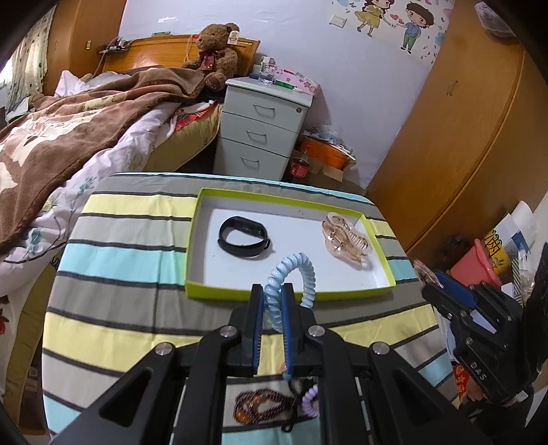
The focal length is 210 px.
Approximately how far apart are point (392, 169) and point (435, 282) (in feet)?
3.944

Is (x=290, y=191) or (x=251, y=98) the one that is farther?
(x=251, y=98)

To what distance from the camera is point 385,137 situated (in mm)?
1183

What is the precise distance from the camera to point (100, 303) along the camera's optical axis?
166mm

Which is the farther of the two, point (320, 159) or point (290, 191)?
point (320, 159)

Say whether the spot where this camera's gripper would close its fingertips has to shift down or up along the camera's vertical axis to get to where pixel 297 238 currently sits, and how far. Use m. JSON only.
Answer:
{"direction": "up", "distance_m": 0.030}

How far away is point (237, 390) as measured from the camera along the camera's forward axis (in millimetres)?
160

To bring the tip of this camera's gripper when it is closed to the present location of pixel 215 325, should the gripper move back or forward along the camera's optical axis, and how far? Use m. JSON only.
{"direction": "forward", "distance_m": 0.068}

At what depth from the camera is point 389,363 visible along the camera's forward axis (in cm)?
5.3

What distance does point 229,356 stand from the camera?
2.59 inches

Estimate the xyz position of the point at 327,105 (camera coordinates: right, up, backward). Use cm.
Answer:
(36.6, 84.2, -114.1)

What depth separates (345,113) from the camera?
115.0 centimetres

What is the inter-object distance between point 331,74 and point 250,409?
1.502m

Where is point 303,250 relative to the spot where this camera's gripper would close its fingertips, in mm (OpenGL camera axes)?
(47, 14, -169)

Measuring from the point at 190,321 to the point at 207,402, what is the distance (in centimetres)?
17.1

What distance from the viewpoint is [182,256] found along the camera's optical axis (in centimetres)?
23.8

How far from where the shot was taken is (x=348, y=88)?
103.0cm

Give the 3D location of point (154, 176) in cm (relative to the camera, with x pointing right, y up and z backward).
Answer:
(-20.3, 10.4, -31.8)

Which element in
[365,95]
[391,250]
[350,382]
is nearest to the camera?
[350,382]

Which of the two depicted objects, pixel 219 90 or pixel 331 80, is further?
pixel 331 80

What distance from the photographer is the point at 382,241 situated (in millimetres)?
374

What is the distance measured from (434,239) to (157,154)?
1115mm

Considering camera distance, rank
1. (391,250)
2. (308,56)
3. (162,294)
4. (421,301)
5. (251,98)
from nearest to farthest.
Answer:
(162,294) < (421,301) < (391,250) < (251,98) < (308,56)

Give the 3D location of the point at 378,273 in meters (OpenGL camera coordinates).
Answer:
(0.170, -0.060, -0.299)

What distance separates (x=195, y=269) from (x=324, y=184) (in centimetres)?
117.6

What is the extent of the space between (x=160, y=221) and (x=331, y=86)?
132.8cm

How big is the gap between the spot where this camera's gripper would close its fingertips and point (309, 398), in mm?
127
